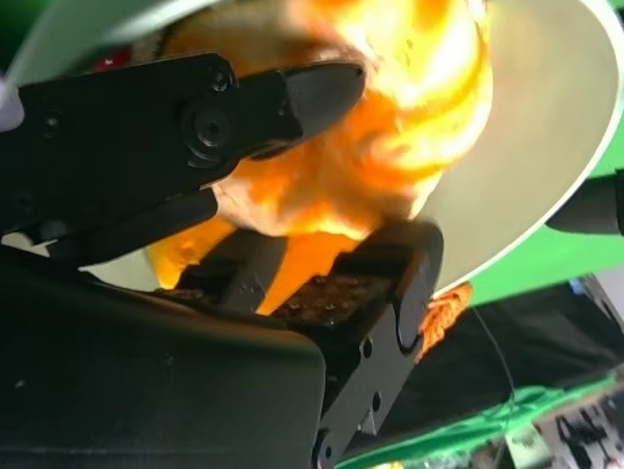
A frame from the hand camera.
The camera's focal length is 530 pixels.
Input: Depth reading at the striped bread at (408, 97)? (in centimetres) Format: JSON
Output: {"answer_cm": 14.6}
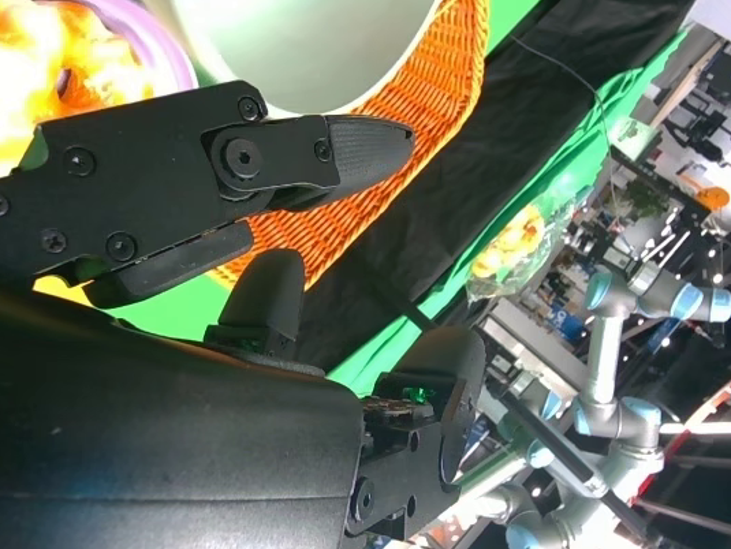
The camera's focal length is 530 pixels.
Input: Depth reading at the bowl at (324, 27)? (in centimetres) Format: JSON
Output: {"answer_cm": 32.6}
